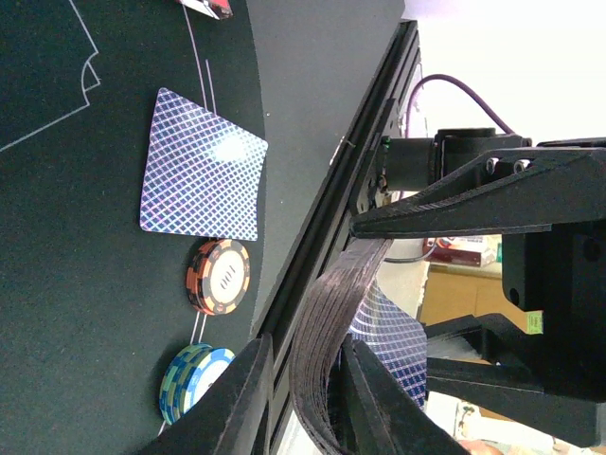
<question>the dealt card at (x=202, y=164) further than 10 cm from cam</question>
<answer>yes</answer>
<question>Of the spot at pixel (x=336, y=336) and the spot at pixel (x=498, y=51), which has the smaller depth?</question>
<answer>the spot at pixel (x=336, y=336)</answer>
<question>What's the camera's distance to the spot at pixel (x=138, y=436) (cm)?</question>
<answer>16.5 cm</answer>
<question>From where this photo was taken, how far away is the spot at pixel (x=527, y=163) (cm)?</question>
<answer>12.5 cm</answer>
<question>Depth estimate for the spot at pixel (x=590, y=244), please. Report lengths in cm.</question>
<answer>11.9 cm</answer>
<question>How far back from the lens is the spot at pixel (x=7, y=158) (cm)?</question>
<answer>11.2 cm</answer>
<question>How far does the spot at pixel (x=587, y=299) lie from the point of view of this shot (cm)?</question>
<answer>12.3 cm</answer>
